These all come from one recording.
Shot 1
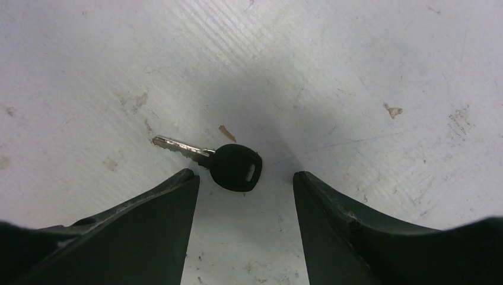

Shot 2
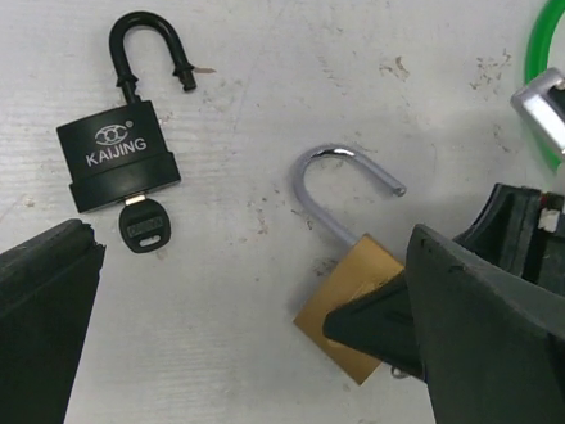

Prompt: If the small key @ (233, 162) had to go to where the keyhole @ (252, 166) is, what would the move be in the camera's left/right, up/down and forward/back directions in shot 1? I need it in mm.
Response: 11 to the right / 2 down / 1 forward

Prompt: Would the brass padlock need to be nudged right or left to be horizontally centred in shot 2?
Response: left

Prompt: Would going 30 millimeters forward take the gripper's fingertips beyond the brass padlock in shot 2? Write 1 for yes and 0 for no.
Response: 0

